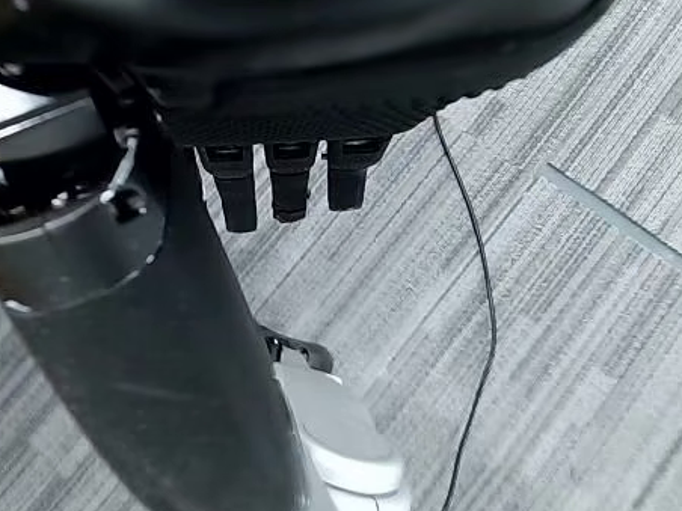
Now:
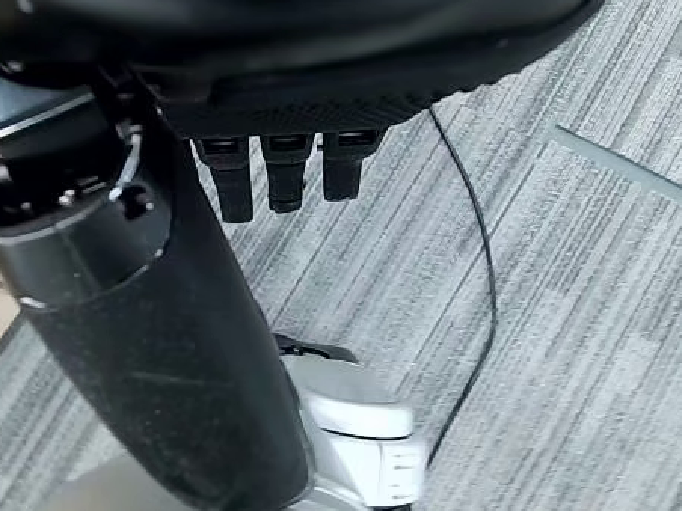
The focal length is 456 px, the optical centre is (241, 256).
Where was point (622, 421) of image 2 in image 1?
[574, 449]
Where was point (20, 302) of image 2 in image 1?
on the gripper
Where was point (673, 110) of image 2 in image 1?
[657, 165]
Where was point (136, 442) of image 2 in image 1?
on the gripper
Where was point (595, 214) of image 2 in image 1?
[573, 251]
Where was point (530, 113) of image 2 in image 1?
[525, 148]
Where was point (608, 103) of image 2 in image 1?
[598, 150]
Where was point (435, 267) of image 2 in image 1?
[418, 280]
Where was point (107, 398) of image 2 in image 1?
on the gripper
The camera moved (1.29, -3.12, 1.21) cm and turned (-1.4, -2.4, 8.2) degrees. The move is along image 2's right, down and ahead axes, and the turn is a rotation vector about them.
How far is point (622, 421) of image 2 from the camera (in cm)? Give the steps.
In image 1: (574, 449)
Lens distortion: small
Corrected for the turn = (574, 449) rotated by (1.4, 2.4, -8.2) degrees = (625, 390)
Parallax in y = 390 - 421 = -31 px
Pixels from centre = 390 - 256 = 134 px
Depth = (focal length * move down - pixels from centre * move ahead) / parallax = (456 * (-3.12) - 134 * 1.21) / (-31) = (-1422.72 - 162.14) / (-31) = -1584.86 / (-31) = 51.1 cm
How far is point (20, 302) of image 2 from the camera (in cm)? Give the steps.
In image 1: it moves with the camera, so can't triangulate
Estimated depth ≈ 7.0 cm
